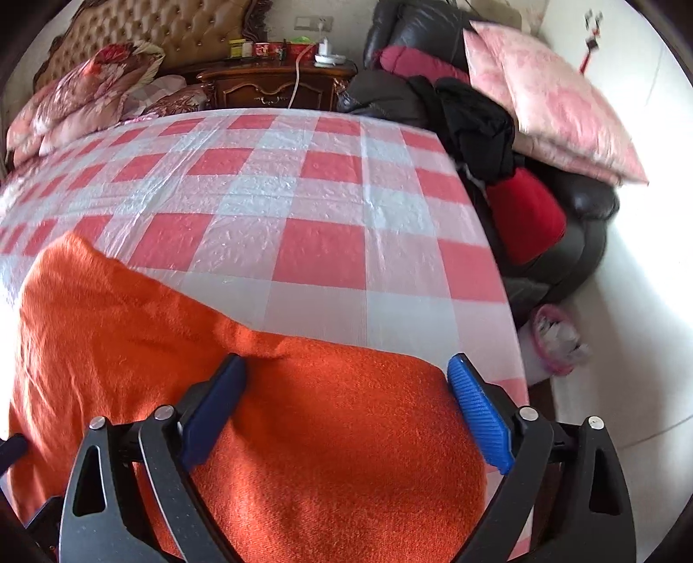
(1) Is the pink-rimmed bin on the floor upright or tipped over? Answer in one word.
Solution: Upright
(2) How far is the pink bin at (556, 342) from where the picture was taken?
Solution: 23.7 inches
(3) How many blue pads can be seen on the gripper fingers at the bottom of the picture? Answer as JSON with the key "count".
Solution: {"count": 2}
(4) Is the surface at (363, 448) out past 9.8 inches from the camera? Answer yes or no.
Solution: no
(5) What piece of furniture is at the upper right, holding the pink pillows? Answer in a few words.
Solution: A black armchair
(6) Please report the distance between the lens and the checked cloth at (302, 194).
Solution: 8.2 inches
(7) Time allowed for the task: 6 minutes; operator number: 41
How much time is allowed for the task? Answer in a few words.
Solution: 6 minutes
